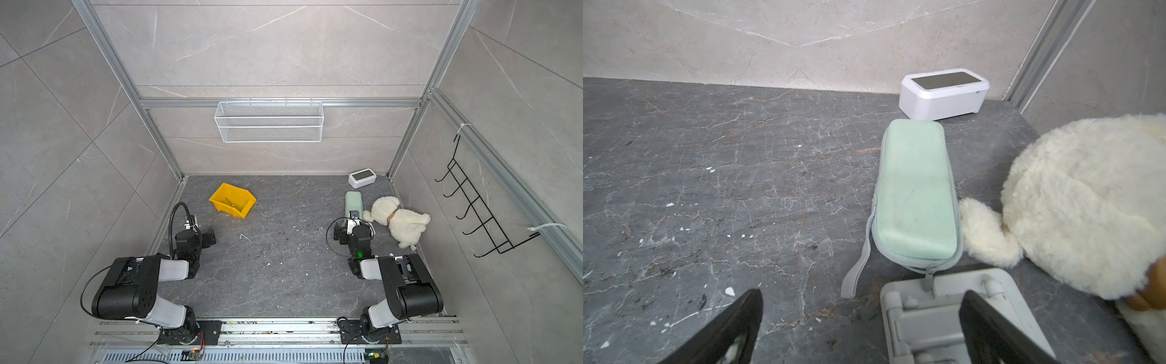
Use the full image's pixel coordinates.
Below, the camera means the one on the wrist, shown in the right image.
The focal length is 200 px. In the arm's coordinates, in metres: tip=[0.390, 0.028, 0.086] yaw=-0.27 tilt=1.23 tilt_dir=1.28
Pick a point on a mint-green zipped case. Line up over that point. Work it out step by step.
Mint-green zipped case: at (914, 194)
Where the gripper would land: (856, 331)
Error right in the picture: about 0.050 m
Error up in the picture: about 0.092 m
Picture right, in the arm's axes = (cos(yaw), sin(yaw)) = (cos(-0.27), sin(-0.27)) = (0.964, -0.267)
Picture up, in the arm's axes = (-sin(yaw), cos(yaw)) = (0.267, 0.964)
Move = error right * picture right + error up * picture up = 0.050 * (0.964, -0.267) + 0.092 * (0.267, 0.964) = (0.073, 0.075) m
New position = tip + move = (0.390, 0.028) + (0.073, 0.075) = (0.463, 0.103) m
Length of the move = sqrt(0.073^2 + 0.075^2) = 0.105 m
Lined up before moving (within 0.02 m)? 0.105 >= 0.02, so no
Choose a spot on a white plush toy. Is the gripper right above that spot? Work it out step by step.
White plush toy: at (1087, 205)
Where the gripper would land: (856, 331)
Error right in the picture: about 0.151 m
Error up in the picture: about 0.052 m
Picture right, in the arm's axes = (cos(yaw), sin(yaw)) = (cos(-0.27), sin(-0.27)) = (0.964, -0.267)
Picture up, in the arm's axes = (-sin(yaw), cos(yaw)) = (0.267, 0.964)
Move = error right * picture right + error up * picture up = 0.151 * (0.964, -0.267) + 0.052 * (0.267, 0.964) = (0.159, 0.010) m
New position = tip + move = (0.390, 0.028) + (0.159, 0.010) = (0.549, 0.038) m
Length of the move = sqrt(0.159^2 + 0.010^2) = 0.159 m
Lined up (within 0.02 m)? 0.159 >= 0.02, so no
